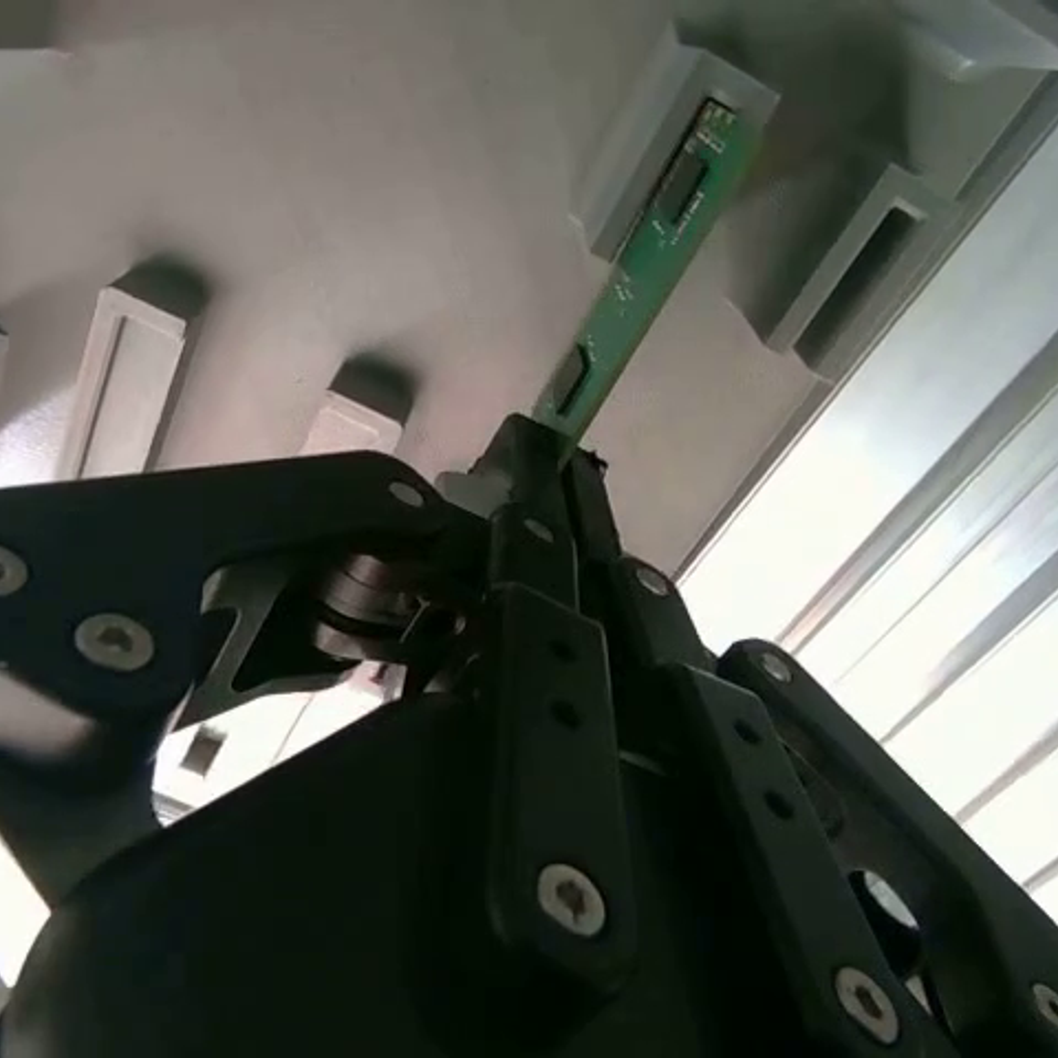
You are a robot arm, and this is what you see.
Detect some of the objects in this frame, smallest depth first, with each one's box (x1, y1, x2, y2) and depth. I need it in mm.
- gray plastic slot holder: [573, 26, 778, 260]; 140 mm
- gray plastic slot holder: [760, 163, 950, 377]; 149 mm
- gray plastic block: [60, 262, 207, 481]; 174 mm

